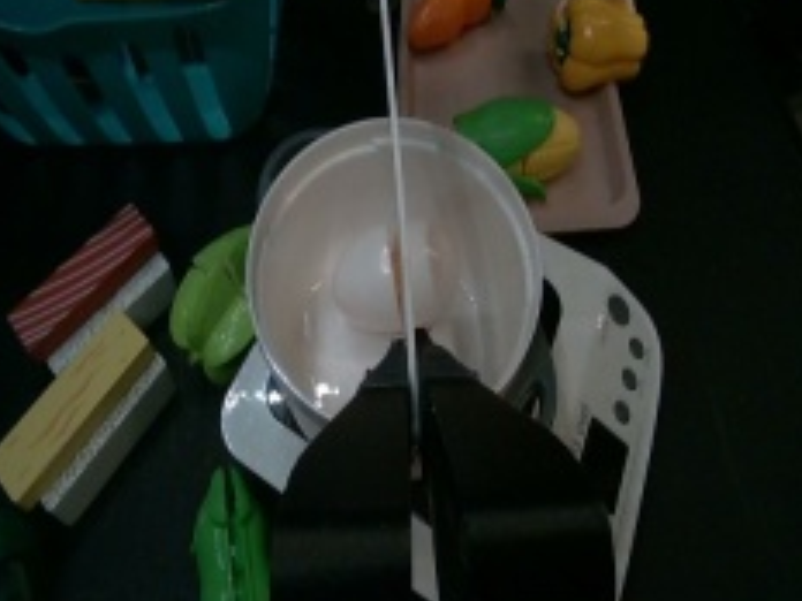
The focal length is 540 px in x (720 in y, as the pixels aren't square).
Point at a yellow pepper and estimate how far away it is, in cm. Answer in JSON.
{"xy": [596, 36], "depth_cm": 34.3}
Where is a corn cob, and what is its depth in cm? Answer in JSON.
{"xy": [534, 150], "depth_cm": 31.6}
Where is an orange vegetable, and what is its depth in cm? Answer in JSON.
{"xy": [451, 1], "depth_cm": 37.3}
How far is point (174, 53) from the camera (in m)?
0.292
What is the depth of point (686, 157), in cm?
35.9
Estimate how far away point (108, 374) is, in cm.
25.8
